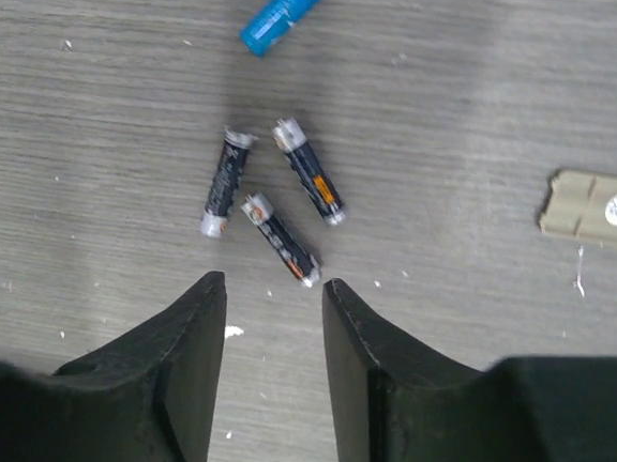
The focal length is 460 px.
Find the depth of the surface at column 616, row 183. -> About 6.6 in
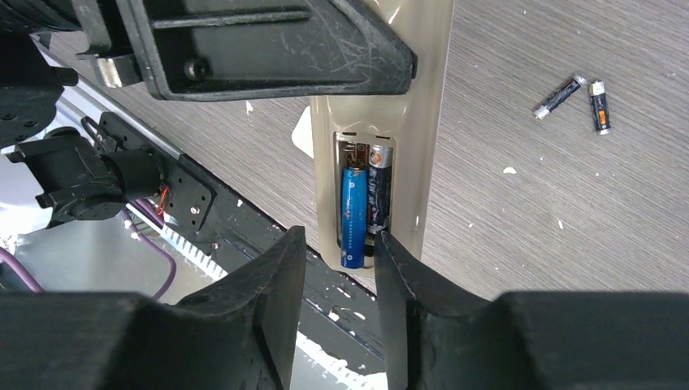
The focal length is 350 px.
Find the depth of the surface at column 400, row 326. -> About 3.2 in
